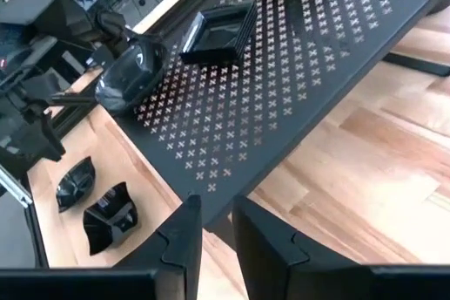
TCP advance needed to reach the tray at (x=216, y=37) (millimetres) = 207
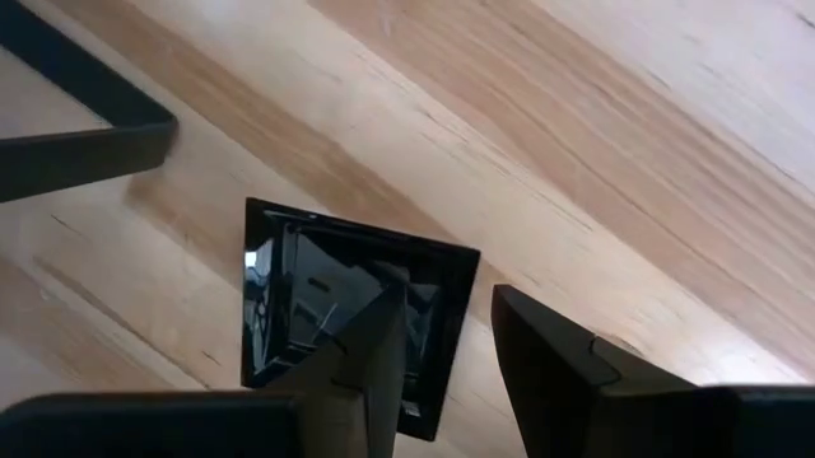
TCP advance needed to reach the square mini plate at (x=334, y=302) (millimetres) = 20
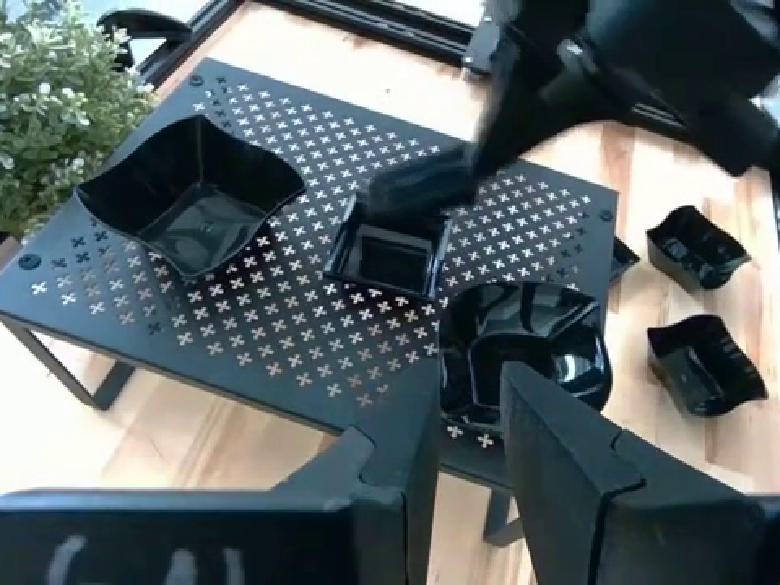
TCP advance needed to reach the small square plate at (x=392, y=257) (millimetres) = 196
